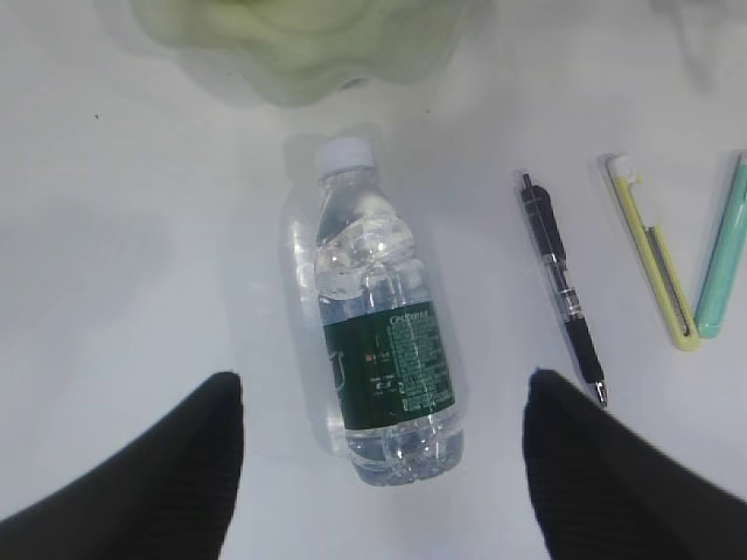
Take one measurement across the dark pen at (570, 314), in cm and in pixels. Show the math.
Physical size ≈ 14.0 cm
Endpoints: (529, 175), (596, 398)
Size in the image = √((596 − 529)² + (398 − 175)²) = 233 px
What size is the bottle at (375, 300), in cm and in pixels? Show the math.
Physical size ≈ 17.5 cm
Endpoints: (342, 138), (412, 481)
Size in the image = √((412 − 342)² + (481 − 138)²) = 350 px
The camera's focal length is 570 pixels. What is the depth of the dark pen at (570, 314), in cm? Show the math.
Depth = focal length × physical size / size in the image = 570 × 14.0 / 233 = 34.2 cm
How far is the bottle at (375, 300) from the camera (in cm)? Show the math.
Depth = focal length × physical size / size in the image = 570 × 17.5 / 350 = 28.5 cm
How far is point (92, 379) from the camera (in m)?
0.306
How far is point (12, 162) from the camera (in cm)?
31.7
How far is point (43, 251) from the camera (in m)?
0.312
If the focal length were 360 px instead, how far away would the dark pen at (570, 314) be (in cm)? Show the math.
Depth = focal length × physical size / size in the image = 360 × 14.0 / 233 = 21.6 cm
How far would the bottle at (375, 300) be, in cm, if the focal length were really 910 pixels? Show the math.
Depth = focal length × physical size / size in the image = 910 × 17.5 / 350 = 45.5 cm
